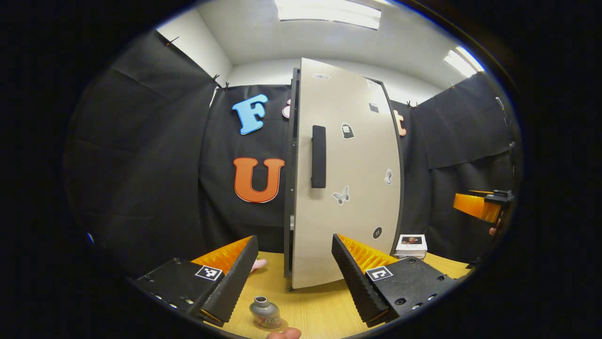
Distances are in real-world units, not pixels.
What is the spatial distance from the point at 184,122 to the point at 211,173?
401mm

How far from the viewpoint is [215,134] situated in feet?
2.73

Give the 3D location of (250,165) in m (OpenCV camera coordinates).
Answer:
(-0.275, -0.040, 0.820)

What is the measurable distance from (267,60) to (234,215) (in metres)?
1.94

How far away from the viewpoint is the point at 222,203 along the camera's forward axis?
30.28 inches

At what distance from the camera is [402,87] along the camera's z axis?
3.949 ft

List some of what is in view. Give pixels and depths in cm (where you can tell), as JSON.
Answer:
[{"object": "small gray bottle", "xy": [265, 312]}, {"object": "cabinet", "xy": [290, 179], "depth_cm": 38.0}, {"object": "pink toy", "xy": [257, 264]}, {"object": "black handle", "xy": [318, 156]}, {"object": "round coaster", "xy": [280, 324]}, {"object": "wooden table", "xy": [320, 308]}]

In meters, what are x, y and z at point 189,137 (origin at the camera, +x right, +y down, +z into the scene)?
(-0.646, -0.224, 0.696)

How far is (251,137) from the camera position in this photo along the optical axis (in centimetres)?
87.5

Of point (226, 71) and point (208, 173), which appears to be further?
point (226, 71)

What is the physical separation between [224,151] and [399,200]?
0.92m

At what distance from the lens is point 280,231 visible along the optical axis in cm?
73.7

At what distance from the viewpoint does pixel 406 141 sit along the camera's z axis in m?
0.97

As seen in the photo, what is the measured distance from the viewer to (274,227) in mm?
742

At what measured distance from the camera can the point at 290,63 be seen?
1329mm

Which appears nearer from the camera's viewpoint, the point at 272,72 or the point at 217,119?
the point at 217,119

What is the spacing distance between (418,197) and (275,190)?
3.443 ft

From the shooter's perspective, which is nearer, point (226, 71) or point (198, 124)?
point (198, 124)
